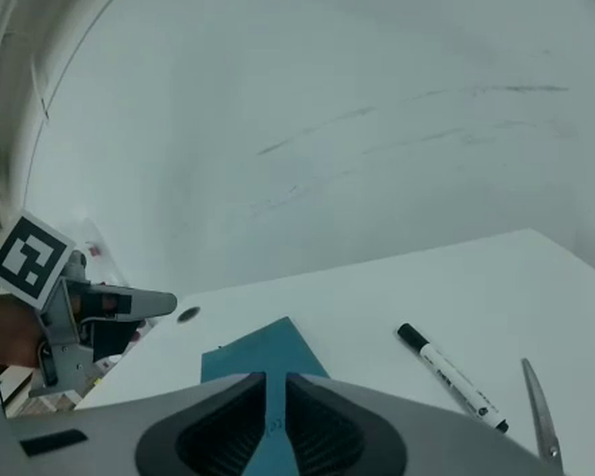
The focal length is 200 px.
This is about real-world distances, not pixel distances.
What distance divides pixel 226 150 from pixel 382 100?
466 millimetres

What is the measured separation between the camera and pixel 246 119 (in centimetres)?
56.9

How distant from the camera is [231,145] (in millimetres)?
605

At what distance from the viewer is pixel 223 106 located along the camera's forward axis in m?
0.565

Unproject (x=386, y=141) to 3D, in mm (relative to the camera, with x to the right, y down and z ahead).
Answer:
(233, -257, 513)

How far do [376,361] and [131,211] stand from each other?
3.550 feet

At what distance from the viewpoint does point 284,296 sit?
389 mm

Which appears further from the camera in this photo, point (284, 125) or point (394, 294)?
point (284, 125)

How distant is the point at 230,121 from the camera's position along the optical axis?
22.79 inches

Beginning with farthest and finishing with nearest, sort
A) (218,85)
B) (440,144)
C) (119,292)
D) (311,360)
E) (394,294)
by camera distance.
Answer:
(218,85), (440,144), (394,294), (311,360), (119,292)

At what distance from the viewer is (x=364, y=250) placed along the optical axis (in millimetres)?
613

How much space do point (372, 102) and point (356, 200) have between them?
0.267m

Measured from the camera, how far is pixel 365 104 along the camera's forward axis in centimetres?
49.6

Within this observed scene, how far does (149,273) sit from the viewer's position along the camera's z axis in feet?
2.935

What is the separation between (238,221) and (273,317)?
16.96 inches

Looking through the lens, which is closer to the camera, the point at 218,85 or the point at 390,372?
the point at 390,372

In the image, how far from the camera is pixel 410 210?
548mm

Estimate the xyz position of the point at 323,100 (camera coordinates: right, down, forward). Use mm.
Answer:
(76, -369, 514)

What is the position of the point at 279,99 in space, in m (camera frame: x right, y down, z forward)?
(-0.042, -0.392, 0.534)

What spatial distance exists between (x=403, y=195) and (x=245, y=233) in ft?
1.648

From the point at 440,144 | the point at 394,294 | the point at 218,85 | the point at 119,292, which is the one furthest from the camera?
the point at 218,85

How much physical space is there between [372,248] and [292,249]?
0.816 ft

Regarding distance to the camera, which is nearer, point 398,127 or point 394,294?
point 394,294
